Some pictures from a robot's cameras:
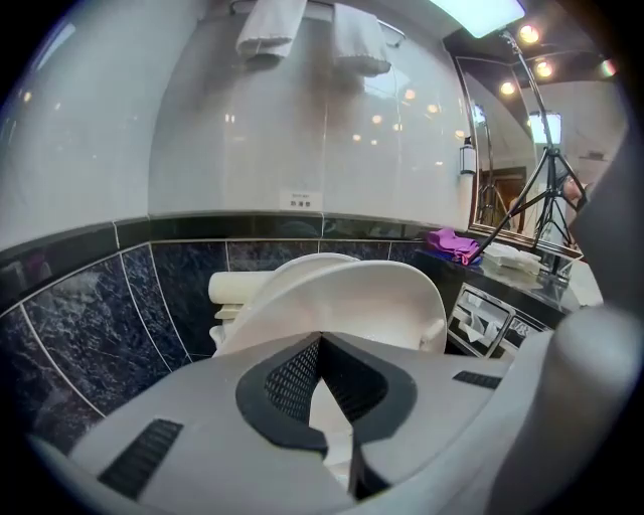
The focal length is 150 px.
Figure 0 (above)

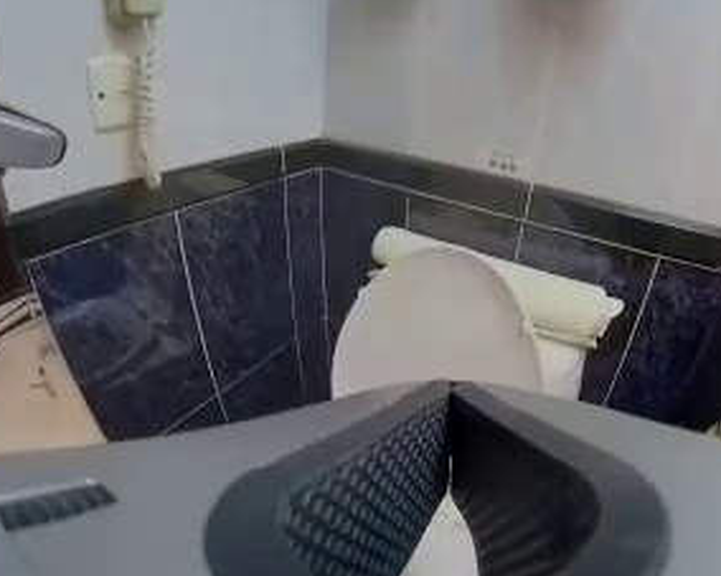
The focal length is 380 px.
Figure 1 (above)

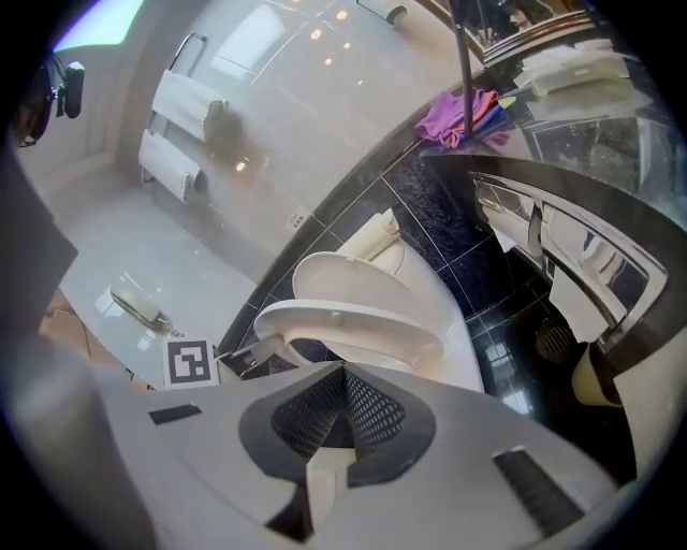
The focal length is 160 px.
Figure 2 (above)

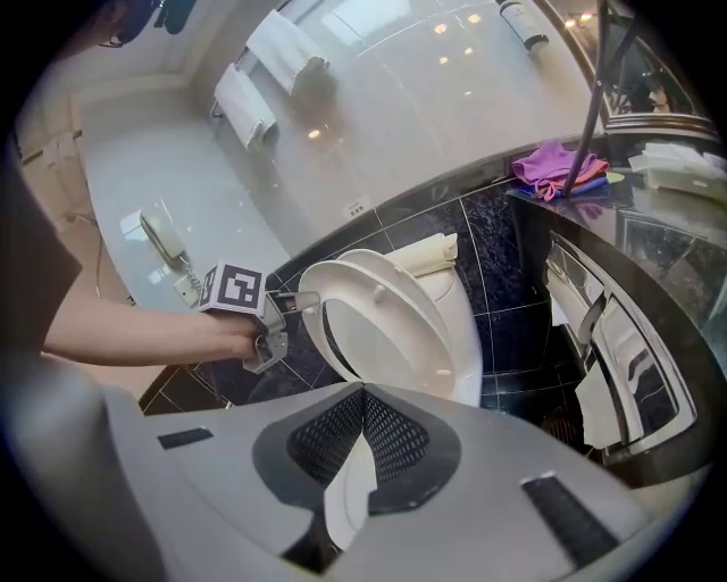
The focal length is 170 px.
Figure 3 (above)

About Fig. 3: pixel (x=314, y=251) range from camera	66.5 cm
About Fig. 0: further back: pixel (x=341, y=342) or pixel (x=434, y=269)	pixel (x=434, y=269)
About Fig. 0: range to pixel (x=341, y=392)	7.9 cm
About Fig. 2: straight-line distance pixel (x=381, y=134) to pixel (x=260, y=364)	57.4 cm
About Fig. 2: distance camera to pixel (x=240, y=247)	60.3 cm
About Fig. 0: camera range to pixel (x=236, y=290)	29.3 cm
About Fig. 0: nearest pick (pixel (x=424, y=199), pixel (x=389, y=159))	pixel (x=389, y=159)
